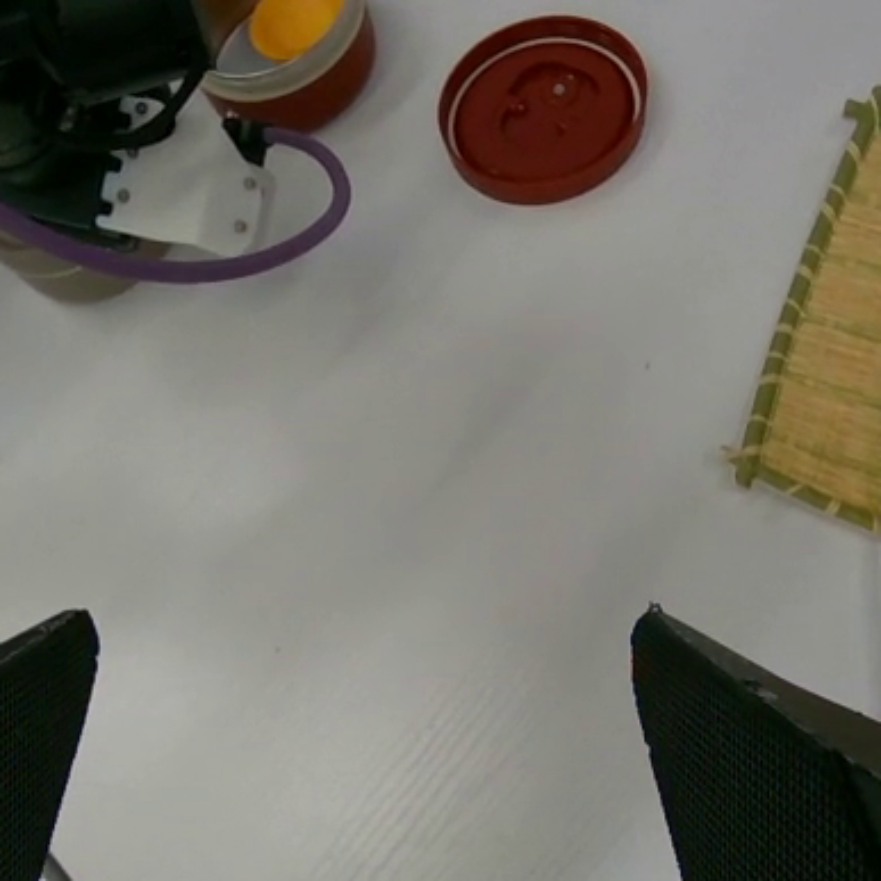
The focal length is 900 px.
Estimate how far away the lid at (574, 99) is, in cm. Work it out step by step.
Actual size ≈ 11.5 cm
Edges: (447, 142), (646, 76)
Apparent size = √((646 − 447)² + (142 − 76)²) = 210 px
Distance = focal length × actual size / apparent size = 900 × 11.5 / 210 = 49.3 cm
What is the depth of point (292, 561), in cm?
47.0
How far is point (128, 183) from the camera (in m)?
0.384
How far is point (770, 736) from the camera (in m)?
0.097
